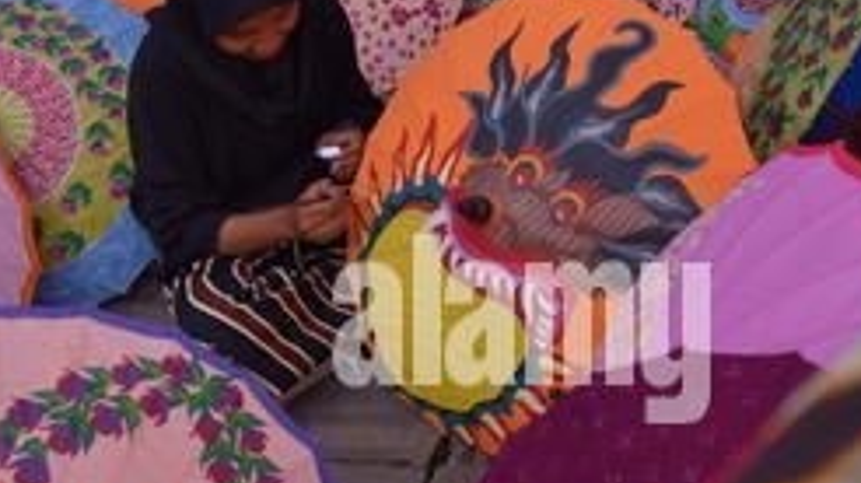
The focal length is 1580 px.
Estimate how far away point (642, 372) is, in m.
2.020
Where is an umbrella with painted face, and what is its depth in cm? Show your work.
Position in the image: (530, 197)
Opposite edges: (404, 393), (649, 12)
Size in pixels = √((649 - 404)² + (393 - 12)²) = 453 px
True size ≈ 73.2 cm
Depth = focal length × true size / size in pixels = 1580 × 73.2 / 453 = 255.3 cm
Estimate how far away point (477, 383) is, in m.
2.538
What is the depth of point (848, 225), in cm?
206.7
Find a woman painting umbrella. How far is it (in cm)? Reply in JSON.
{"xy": [246, 141], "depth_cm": 301.2}
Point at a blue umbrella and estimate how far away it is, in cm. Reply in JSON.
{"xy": [33, 103], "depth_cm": 323.8}
